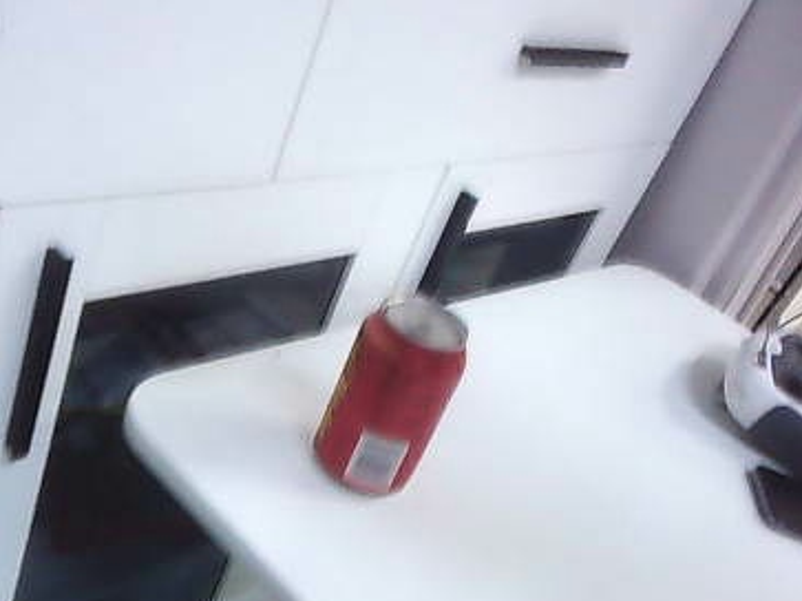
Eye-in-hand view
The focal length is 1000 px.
**Question:** Along its longest axis, how long is the can near x=405, y=361? (Unit: centimeters)
**Answer:** ~11.7 cm.

